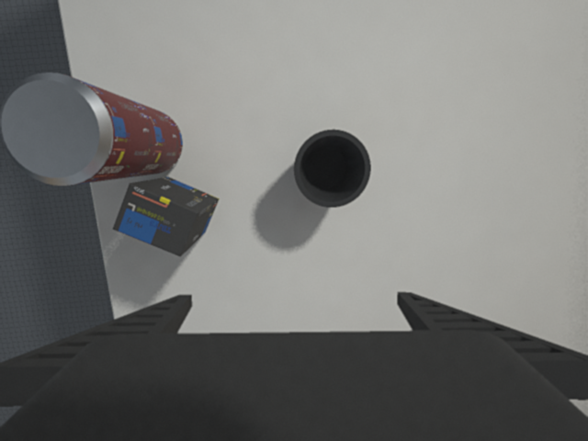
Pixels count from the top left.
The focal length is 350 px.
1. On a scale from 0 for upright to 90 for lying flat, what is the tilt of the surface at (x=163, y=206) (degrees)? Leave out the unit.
90
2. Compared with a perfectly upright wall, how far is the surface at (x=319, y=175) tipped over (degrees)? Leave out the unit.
90
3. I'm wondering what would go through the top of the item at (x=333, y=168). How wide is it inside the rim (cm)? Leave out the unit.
4.8
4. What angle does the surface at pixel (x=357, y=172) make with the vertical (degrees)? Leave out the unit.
7
